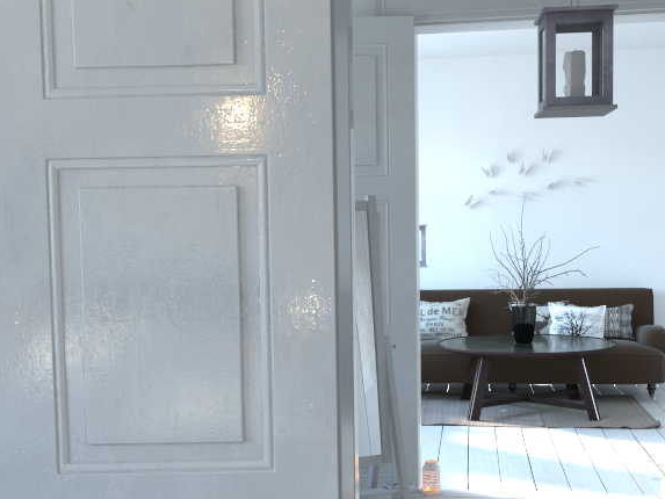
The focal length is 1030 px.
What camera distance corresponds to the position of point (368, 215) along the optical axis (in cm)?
439

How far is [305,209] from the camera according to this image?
6.42 feet

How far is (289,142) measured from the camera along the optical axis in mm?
1954

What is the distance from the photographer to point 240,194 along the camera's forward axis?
1.96 meters

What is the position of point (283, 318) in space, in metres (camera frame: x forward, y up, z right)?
(1.96, -0.13, -0.09)

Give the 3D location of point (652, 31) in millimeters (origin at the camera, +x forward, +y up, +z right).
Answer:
(8037, 1644, 2428)

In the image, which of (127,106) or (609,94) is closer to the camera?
(127,106)

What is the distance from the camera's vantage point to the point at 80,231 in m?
1.95

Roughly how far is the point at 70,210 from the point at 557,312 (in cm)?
682

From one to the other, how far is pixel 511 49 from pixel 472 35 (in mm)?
765

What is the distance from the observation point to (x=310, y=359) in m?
1.96

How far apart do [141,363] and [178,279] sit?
18cm

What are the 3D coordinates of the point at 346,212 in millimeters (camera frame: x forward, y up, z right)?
(2180, 76, 29)

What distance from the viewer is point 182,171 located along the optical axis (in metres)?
1.96

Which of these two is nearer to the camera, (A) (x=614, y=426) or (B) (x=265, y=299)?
(B) (x=265, y=299)

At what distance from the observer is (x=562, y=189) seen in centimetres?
885

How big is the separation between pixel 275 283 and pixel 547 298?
6.94 m

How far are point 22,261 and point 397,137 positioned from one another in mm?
3174

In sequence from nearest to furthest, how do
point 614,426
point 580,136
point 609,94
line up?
point 609,94 < point 614,426 < point 580,136

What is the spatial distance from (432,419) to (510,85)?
3162 millimetres

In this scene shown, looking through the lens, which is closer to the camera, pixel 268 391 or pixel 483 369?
pixel 268 391

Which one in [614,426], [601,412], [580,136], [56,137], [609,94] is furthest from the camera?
[580,136]

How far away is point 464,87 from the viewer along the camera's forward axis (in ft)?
29.3
